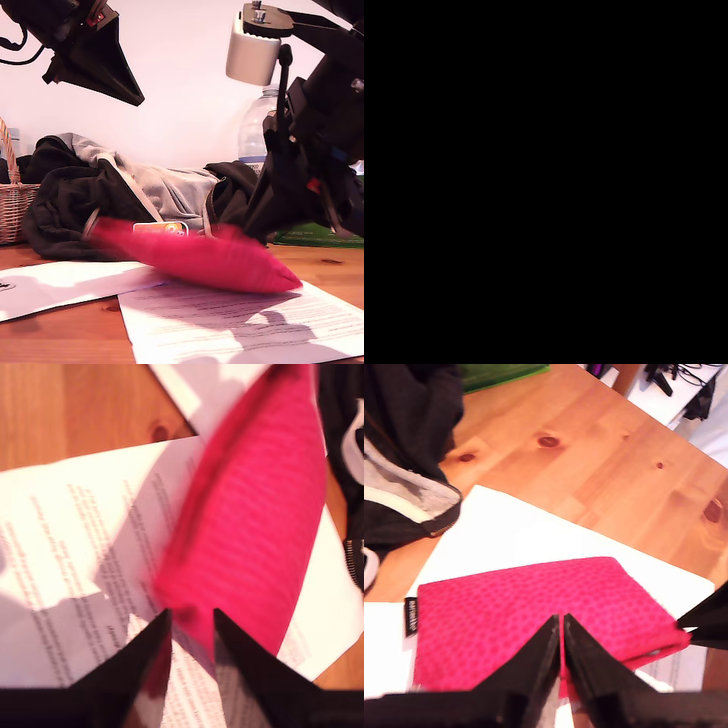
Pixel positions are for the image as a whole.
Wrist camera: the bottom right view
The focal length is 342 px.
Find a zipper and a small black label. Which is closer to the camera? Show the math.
Zipper: pixel (652, 653), depth ≈ 25.4 cm
Small black label: pixel (410, 616), depth ≈ 30.5 cm
Compare the depths: 25.4 < 30.5
Answer: zipper
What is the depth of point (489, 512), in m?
0.380
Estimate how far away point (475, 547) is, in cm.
35.8
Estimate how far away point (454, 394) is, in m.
0.349
